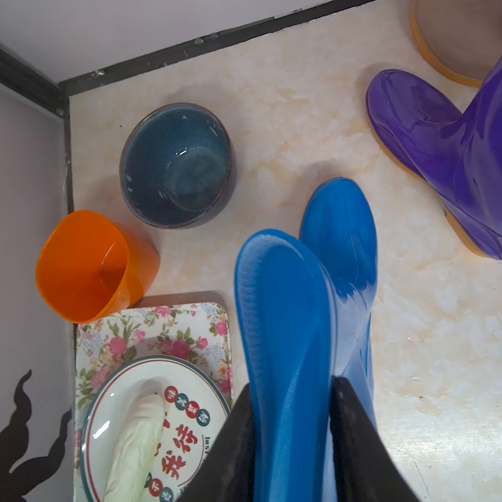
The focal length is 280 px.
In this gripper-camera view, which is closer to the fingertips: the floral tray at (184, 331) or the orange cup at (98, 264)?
floral tray
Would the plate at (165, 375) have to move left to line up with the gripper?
No.
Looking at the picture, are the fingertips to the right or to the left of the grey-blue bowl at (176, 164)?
right
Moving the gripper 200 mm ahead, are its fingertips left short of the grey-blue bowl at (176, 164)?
Yes.
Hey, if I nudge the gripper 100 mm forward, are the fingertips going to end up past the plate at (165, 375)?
No.
